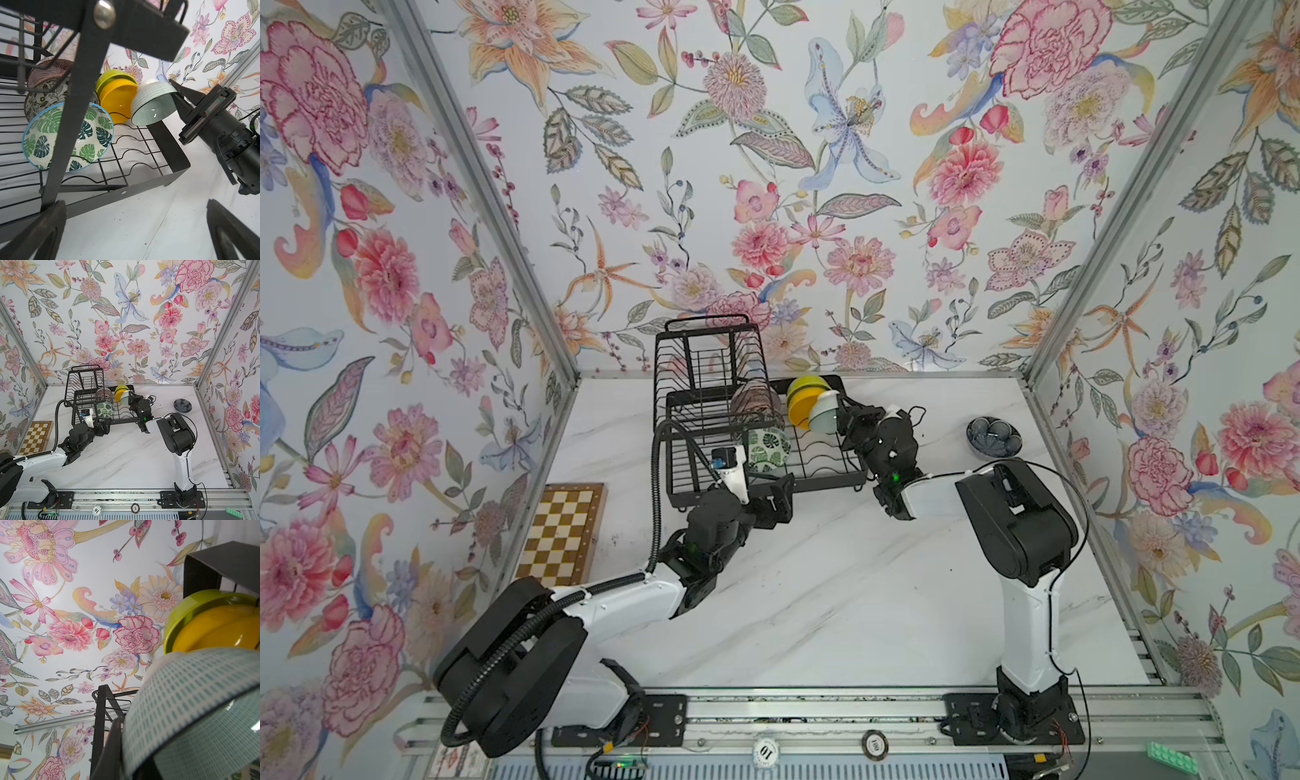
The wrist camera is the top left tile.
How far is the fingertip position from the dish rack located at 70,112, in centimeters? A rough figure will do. 7 cm in a straight line.
